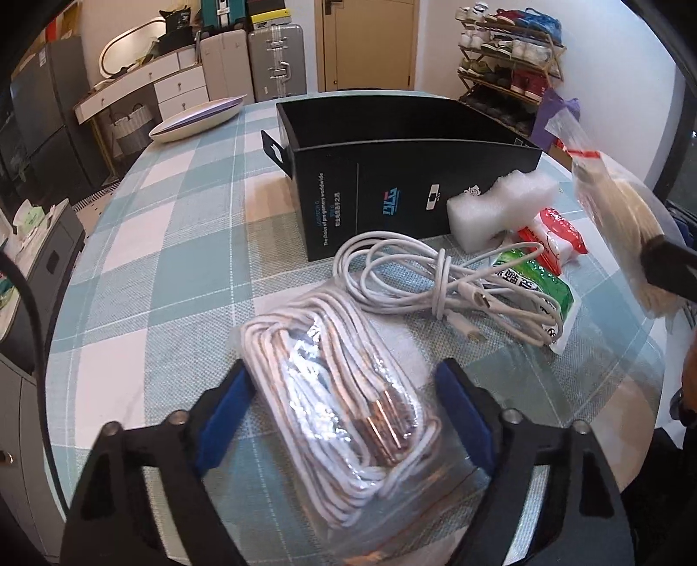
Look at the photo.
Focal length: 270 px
<question>depth from camera for the spot at 370,370</question>
<answer>102 mm</answer>
<question>depth from camera for the spot at 265,507</question>
<answer>82 mm</answer>
<question>depth from camera for the spot at 375,171</question>
<answer>127 mm</answer>
<question>depth from camera for the spot at 303,281</question>
<answer>156 mm</answer>
